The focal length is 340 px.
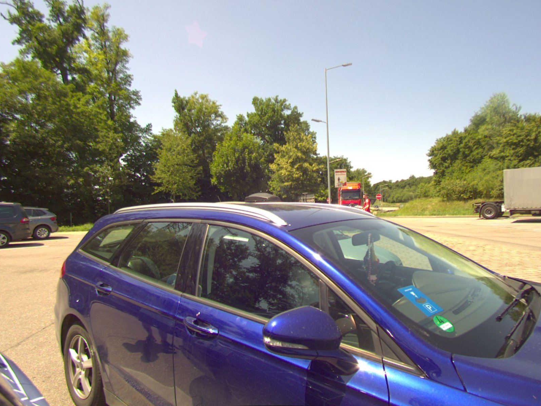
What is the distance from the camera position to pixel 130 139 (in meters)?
39.6

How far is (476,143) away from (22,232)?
173 ft

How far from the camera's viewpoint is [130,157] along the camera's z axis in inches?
1564

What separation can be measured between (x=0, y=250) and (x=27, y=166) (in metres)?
15.2

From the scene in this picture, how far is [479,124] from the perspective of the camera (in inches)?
1892

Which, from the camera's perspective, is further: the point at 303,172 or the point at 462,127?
the point at 462,127

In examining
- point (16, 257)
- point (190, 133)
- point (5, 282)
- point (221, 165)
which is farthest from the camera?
point (190, 133)

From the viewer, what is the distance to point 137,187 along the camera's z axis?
37696 millimetres

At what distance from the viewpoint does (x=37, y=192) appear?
27.0m

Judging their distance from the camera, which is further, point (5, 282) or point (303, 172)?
point (303, 172)

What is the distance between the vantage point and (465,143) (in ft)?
146

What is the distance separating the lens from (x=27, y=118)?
27.6 m

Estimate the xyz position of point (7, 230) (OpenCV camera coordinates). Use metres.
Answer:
(-10.00, 1.03, 13.04)

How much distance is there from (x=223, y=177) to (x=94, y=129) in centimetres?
1259

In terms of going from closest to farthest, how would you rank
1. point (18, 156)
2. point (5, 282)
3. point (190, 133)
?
point (5, 282) → point (18, 156) → point (190, 133)

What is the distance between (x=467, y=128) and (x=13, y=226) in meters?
53.2

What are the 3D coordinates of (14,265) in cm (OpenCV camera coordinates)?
(-675, 161, 905)

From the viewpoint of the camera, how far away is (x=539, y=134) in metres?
36.2

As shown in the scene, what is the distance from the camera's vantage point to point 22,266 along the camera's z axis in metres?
8.83

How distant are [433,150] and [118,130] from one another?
4183 cm

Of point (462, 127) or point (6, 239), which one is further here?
point (462, 127)

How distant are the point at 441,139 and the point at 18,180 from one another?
1994 inches

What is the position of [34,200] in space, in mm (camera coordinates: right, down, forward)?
(-18645, -162, 27085)
